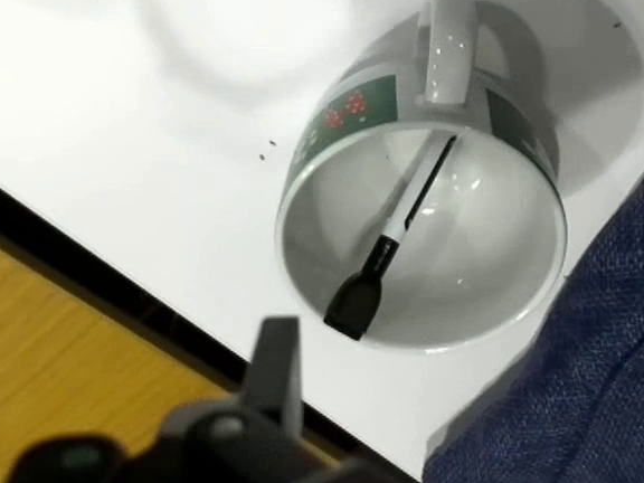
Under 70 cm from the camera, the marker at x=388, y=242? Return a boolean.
true
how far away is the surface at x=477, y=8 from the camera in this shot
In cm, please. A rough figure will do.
36 cm
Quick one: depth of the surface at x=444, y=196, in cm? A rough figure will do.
40 cm
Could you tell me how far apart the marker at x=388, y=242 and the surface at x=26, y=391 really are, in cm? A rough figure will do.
29 cm
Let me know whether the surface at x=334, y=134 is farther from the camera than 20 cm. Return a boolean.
true
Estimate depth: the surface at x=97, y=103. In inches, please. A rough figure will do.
16 in
